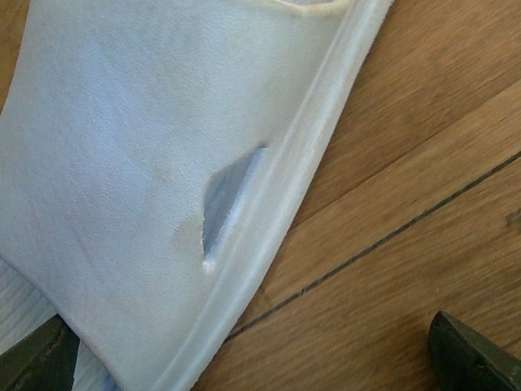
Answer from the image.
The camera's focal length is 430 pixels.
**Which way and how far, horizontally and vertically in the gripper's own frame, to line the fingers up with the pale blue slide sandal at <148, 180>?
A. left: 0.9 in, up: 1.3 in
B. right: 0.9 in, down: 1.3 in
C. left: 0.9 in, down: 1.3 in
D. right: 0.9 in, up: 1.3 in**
A

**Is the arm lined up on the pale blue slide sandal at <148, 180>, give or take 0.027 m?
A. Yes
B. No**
B

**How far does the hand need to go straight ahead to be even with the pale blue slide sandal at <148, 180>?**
0.4 in

